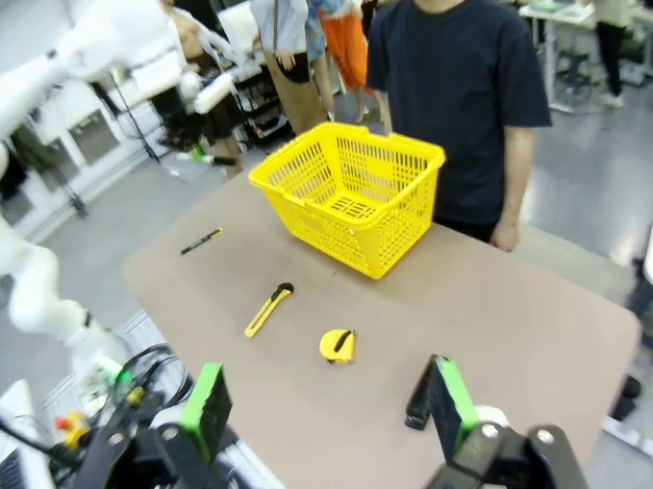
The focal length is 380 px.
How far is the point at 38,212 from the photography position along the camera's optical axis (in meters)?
3.422

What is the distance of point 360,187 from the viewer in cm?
92.4

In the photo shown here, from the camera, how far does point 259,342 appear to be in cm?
71.2

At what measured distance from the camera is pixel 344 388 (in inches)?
23.63

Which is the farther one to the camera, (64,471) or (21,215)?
(21,215)

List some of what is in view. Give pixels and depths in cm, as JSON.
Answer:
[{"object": "stapler", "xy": [419, 395], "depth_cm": 52.8}]

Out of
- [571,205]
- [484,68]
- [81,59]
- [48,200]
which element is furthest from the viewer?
[48,200]

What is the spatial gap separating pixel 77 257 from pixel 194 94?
321.0 centimetres

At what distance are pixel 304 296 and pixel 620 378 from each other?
622 mm

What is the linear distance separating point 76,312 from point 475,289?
92.4 cm

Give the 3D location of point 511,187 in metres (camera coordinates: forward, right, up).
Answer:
(0.849, 0.455, 0.142)

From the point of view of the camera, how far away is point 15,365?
2114 millimetres

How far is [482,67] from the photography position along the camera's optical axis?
0.680 meters

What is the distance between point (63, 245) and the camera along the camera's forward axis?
10.637ft

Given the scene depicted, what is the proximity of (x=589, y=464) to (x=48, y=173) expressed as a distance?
4.983 metres

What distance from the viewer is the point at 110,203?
138.74 inches

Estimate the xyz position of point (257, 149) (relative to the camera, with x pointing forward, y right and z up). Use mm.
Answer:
(3316, -620, 863)

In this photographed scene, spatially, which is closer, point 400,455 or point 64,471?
point 400,455
